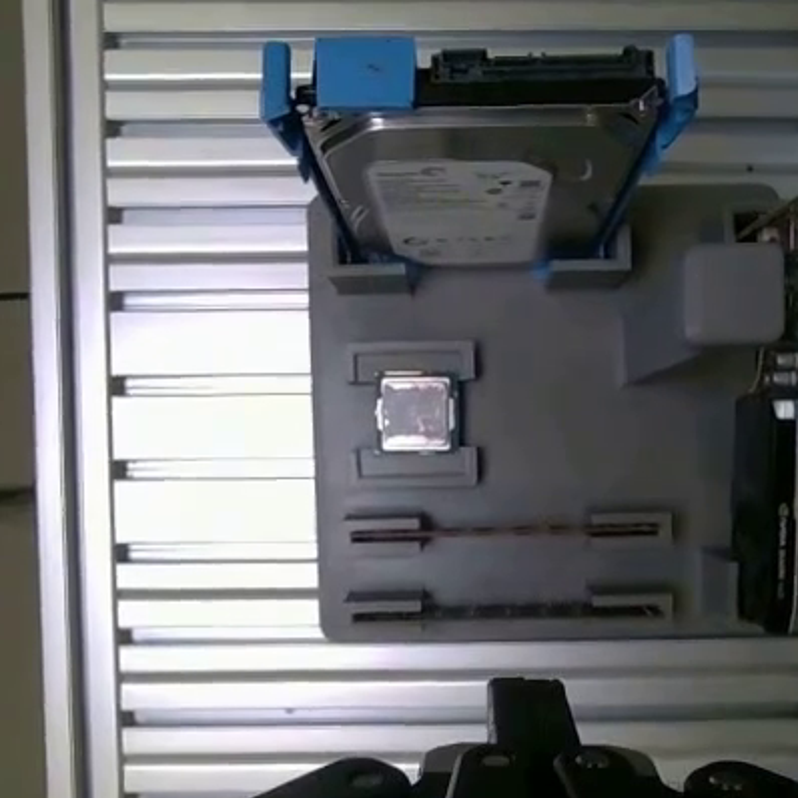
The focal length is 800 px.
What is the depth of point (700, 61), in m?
0.36
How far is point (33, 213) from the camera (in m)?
0.36
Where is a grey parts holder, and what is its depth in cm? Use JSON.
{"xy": [520, 428], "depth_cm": 36.2}
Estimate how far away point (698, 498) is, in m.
0.36
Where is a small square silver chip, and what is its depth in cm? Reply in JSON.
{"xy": [414, 414], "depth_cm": 35.0}
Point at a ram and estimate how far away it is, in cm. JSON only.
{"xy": [510, 532], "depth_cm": 36.2}
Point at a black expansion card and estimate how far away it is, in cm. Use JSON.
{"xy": [768, 502], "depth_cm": 30.0}
